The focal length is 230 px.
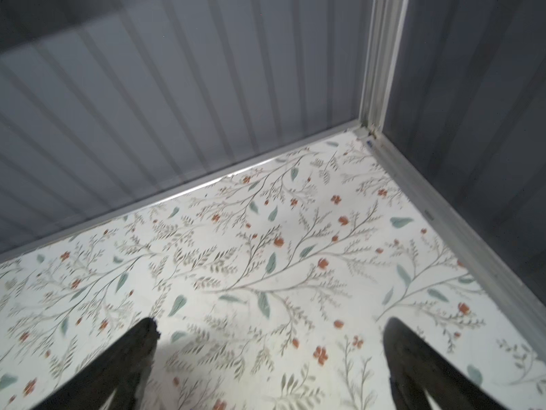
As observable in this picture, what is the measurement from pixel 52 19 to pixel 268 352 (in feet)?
1.517

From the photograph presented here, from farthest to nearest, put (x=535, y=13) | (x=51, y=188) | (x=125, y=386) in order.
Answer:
(x=51, y=188) > (x=535, y=13) > (x=125, y=386)

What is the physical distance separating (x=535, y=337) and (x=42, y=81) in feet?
2.231

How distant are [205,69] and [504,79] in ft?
1.246

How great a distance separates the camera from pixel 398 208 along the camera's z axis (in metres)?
0.355

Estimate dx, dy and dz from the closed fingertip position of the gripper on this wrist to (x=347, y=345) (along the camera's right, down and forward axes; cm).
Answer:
(8.9, 10.6, 17.9)

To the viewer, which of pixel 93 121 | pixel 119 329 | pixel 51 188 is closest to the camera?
pixel 119 329

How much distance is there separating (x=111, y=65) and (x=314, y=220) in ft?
1.203

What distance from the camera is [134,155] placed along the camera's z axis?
42.8 cm

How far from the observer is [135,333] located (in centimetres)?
8.3

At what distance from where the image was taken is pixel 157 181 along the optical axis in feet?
1.593

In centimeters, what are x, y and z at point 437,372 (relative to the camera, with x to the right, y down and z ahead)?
(4.7, 4.4, 6.6)

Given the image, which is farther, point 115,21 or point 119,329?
point 119,329

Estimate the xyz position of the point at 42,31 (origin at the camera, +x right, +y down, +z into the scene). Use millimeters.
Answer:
(-285, -201, 277)

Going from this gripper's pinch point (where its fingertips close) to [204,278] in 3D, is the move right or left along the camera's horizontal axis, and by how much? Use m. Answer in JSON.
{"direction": "left", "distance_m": 0.103}

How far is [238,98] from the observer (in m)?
0.406

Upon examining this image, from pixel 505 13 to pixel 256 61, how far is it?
0.298 m

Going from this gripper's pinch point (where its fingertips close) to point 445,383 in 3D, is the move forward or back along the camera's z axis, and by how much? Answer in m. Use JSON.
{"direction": "back", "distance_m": 0.032}

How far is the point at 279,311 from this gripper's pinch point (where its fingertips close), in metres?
0.230

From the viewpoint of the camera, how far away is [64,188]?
43.5 cm

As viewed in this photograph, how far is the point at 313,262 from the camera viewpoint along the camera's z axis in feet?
1.102

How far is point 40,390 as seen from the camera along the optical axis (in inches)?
12.26

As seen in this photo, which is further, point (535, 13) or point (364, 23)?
point (364, 23)

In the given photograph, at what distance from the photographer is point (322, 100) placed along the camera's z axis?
457mm

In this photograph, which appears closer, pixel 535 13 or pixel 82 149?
pixel 535 13

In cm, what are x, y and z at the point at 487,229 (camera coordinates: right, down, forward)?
(30.7, 3.2, 33.1)
